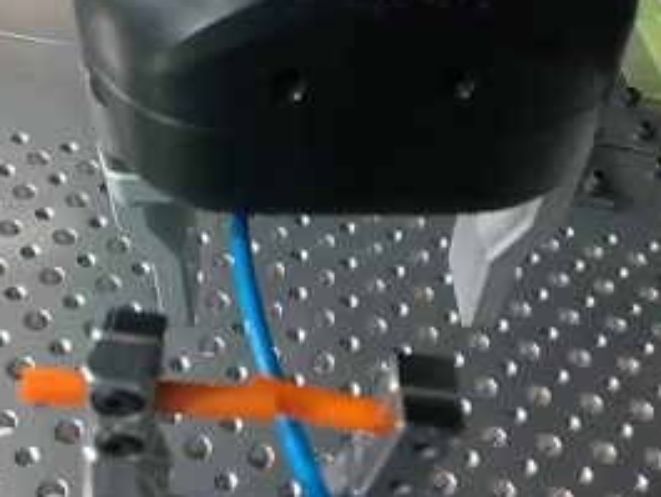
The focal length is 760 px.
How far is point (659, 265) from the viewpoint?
1.132ft

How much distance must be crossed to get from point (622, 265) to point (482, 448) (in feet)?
0.409

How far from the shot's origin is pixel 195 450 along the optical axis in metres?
0.238

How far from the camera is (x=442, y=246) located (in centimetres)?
32.3

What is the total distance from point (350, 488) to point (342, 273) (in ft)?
0.739

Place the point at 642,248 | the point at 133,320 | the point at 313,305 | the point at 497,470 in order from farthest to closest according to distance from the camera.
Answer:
the point at 642,248 > the point at 313,305 > the point at 497,470 > the point at 133,320

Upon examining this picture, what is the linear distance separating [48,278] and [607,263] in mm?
232

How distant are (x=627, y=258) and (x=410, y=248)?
100 millimetres

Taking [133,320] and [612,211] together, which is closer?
[133,320]

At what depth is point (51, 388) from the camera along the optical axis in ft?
0.202

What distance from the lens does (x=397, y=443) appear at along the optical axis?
0.206 ft

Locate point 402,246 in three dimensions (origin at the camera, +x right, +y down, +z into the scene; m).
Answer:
(0.030, -0.001, 0.317)

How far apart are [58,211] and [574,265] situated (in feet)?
0.709

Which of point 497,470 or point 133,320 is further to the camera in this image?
point 497,470

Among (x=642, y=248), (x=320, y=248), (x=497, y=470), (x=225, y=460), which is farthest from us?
(x=642, y=248)

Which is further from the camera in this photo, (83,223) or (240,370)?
(83,223)

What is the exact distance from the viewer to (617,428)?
11.00 inches

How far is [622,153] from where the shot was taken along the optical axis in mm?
399

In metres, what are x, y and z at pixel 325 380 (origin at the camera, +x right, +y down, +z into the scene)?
(-0.002, 0.046, 0.262)

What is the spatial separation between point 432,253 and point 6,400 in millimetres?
174

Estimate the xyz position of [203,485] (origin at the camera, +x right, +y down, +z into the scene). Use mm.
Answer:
(-39, 72, 226)

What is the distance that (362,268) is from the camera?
0.303 meters

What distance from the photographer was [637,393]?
292 mm
